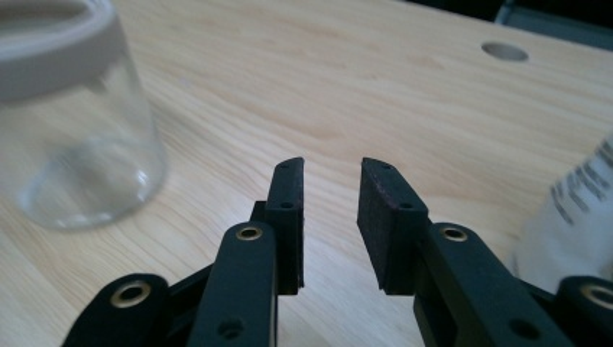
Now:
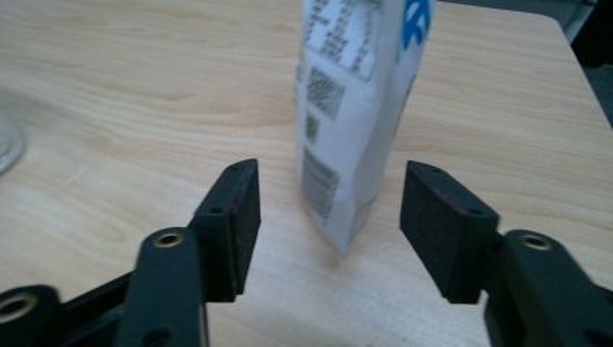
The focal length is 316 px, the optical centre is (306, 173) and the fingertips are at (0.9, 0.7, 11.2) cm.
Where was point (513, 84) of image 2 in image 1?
out of view
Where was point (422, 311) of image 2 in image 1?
out of view
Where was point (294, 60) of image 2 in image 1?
[450, 106]
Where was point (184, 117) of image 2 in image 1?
[335, 165]
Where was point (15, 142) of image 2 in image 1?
[154, 161]
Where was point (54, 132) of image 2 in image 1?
[194, 157]
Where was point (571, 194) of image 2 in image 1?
out of view
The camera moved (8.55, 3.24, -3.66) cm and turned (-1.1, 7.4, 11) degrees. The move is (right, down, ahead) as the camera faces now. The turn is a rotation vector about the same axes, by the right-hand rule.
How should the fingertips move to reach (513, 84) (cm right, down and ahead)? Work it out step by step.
Match in image 1: out of view, so can't triangulate
Estimated depth ≈ 28.6 cm
Right of the camera ≈ 19.1 cm
Down from the camera ≈ -8.1 cm
Offset = (right, down, depth) − fingertips = (19.1, -8.1, 28.6) − (0.9, 0.7, 11.2) = (18.2, -8.8, 17.4) cm
Between the fingers? no
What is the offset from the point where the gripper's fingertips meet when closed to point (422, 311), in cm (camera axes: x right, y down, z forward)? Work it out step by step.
Match in image 1: out of view, so can't triangulate
Estimated depth ≈ 14.3 cm
Right of the camera = (x − centre x) × depth ÷ focal length = (422 − 306) × 14.3 ÷ 316 = 5.2 cm
Down from the camera = (y − centre y) × depth ÷ focal length = (311 − 173) × 14.3 ÷ 316 = 6.2 cm
Offset = (right, down, depth) − fingertips = (5.2, 6.2, 14.3) − (0.9, 0.7, 11.2) = (4.3, 5.5, 3.1) cm
Between the fingers? no
